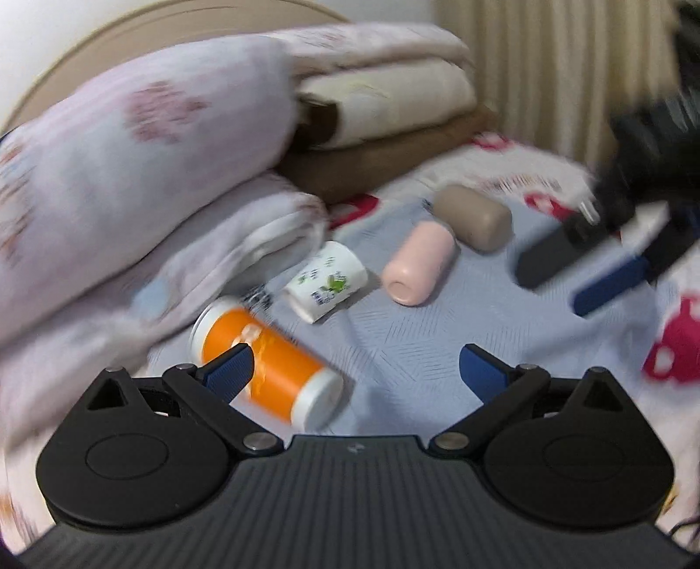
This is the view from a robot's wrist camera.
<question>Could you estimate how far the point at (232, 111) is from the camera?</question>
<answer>The point at (232, 111) sits about 32 cm away.</answer>
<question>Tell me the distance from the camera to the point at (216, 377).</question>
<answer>Roughly 10 cm.</answer>
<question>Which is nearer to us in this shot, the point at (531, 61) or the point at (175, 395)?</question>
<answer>Closer: the point at (175, 395)</answer>
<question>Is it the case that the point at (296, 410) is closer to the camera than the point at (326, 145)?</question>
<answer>yes</answer>
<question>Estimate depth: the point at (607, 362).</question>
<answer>27 cm from the camera.</answer>
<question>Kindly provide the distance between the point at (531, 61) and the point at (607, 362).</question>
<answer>The distance is about 114 cm.</answer>
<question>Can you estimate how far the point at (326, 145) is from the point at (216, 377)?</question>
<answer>The distance is about 53 cm.</answer>
